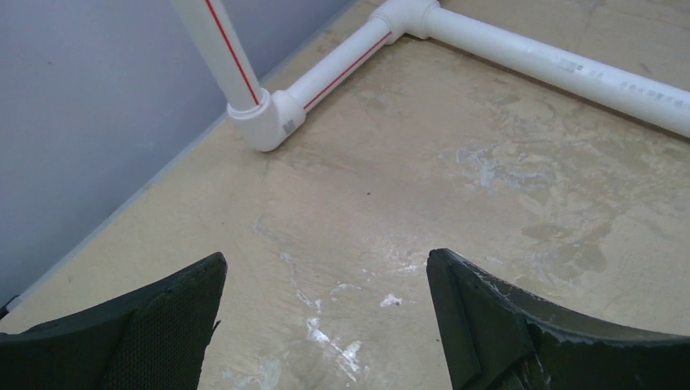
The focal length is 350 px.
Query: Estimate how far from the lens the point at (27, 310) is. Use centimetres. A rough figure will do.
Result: 24 centimetres
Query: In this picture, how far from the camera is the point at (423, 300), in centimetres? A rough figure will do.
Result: 21 centimetres
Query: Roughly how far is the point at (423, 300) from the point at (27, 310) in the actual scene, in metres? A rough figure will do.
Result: 0.27 metres
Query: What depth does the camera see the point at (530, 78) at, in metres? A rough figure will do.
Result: 0.29 metres
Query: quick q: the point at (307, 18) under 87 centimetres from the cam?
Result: Yes
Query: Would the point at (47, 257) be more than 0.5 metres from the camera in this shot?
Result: No
